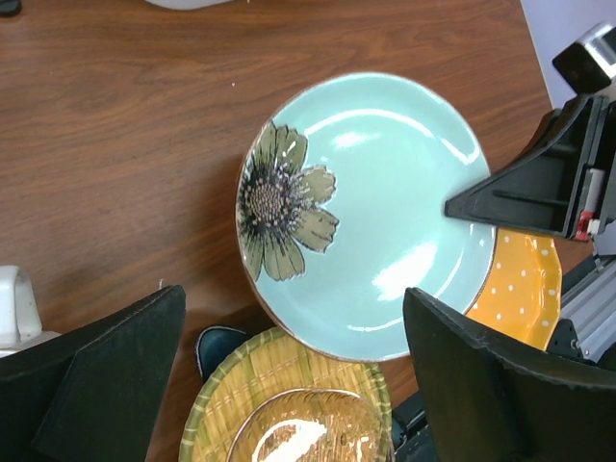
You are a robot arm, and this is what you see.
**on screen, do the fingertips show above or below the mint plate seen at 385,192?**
The fingertips appear below the mint plate seen at 385,192 in the shot.

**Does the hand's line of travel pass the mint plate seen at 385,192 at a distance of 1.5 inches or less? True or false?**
False.

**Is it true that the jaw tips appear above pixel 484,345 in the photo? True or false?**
True.

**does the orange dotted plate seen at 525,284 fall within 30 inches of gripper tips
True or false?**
True.

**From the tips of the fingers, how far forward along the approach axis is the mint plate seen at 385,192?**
The mint plate seen at 385,192 is 4.9 inches ahead.

